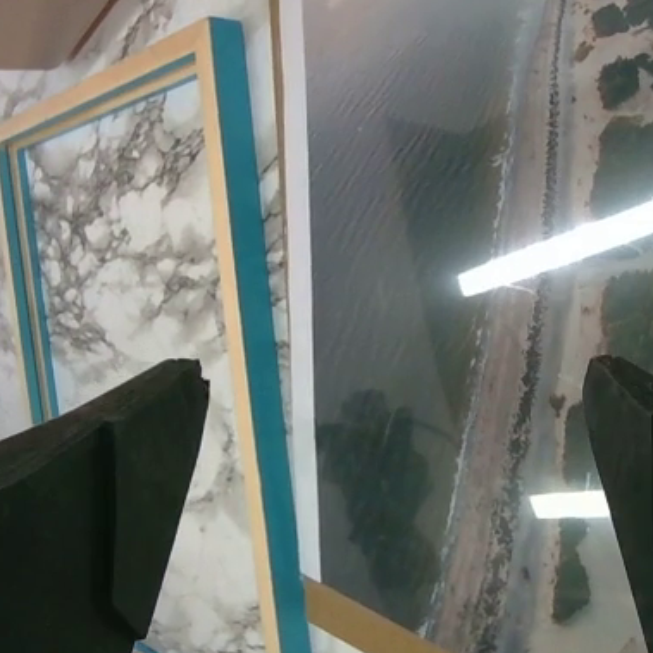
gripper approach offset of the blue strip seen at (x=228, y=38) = 239 mm
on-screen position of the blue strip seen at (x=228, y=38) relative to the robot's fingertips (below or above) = above
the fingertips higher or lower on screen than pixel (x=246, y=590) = higher
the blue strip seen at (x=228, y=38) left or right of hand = left
